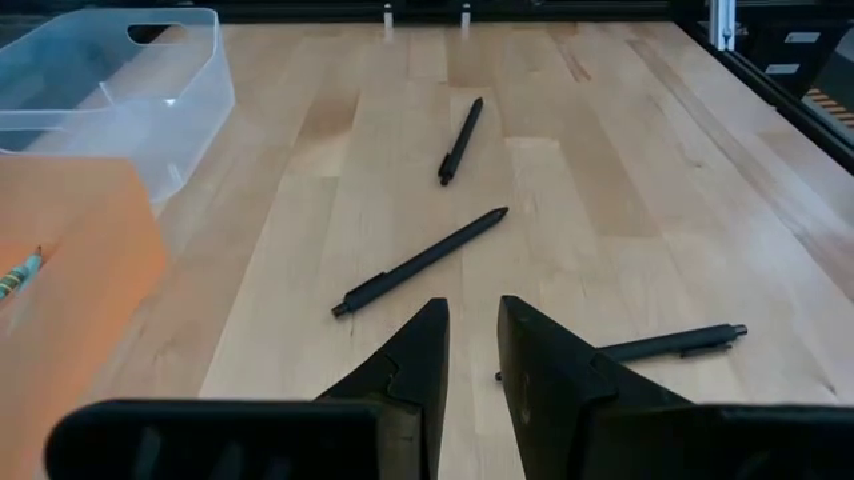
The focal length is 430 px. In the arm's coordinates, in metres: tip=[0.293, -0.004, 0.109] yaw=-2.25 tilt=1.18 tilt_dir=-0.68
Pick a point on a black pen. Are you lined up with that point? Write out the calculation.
Black pen: at (387, 280)
Where the gripper would land if it went straight down: below the image
Offset right in the image ~ -0.035 m
Offset up in the image ~ 0.108 m
Image right, in the arm's axes = (cos(yaw), sin(yaw)) = (cos(-2.25), sin(-2.25)) = (-0.628, -0.778)
Image up, in the arm's axes = (-sin(yaw), cos(yaw)) = (0.778, -0.628)
Move = offset right * image right + offset up * image up = -0.035 * (-0.628, -0.778) + 0.108 * (0.778, -0.628) = (0.106, -0.041) m
New position = tip + move = (0.293, -0.004) + (0.106, -0.041) = (0.399, -0.045) m
Distance to move = sqrt(0.106**2 + (-0.041)**2) = 0.114 m
Lined up (within 0.02 m)? 0.114 >= 0.02, so no
